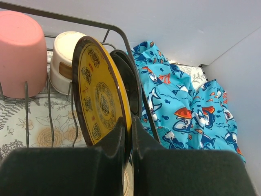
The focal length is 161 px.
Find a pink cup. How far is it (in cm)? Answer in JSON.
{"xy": [20, 53], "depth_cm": 18.1}
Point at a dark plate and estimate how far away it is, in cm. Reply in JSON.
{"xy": [127, 83], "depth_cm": 21.5}
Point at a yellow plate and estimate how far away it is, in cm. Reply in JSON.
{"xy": [100, 94], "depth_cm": 18.1}
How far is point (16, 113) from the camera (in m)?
0.258
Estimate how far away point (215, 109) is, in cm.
46.7
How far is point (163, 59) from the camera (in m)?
0.453
